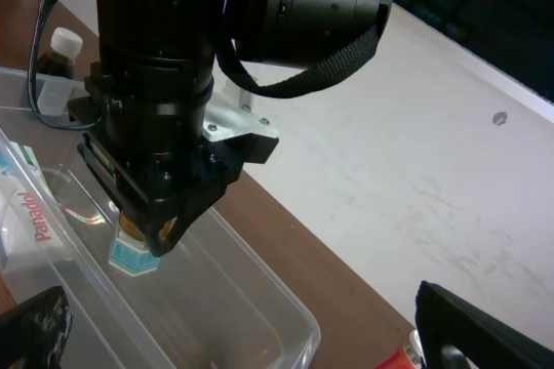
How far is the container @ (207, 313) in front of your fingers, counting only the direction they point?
156 mm

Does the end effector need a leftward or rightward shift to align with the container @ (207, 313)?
left

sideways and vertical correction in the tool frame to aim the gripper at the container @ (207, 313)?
22 mm left, then 164 mm down

